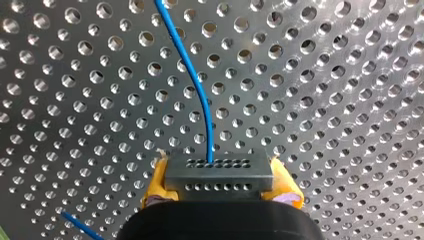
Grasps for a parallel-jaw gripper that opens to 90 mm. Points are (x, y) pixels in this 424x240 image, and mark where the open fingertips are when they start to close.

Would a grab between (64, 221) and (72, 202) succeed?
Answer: Yes

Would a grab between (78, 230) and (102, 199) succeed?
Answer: No

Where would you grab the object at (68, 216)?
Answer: [[62, 221], [84, 206]]

